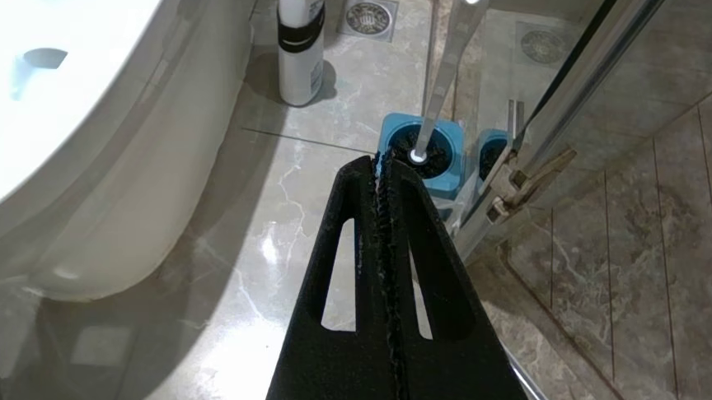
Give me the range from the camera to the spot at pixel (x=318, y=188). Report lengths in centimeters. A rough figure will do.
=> 78 cm
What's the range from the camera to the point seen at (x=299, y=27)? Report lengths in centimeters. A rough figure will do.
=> 69 cm
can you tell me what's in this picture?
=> a black gripper reaches over a shiny tiled bathroom floor toward a blue holder with a clear-handled brush in it, with a white bottle, a white fixture and a glass panel nearby.
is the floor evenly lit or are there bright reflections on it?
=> there are bright reflections
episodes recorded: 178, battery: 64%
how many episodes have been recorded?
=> 178 episodes
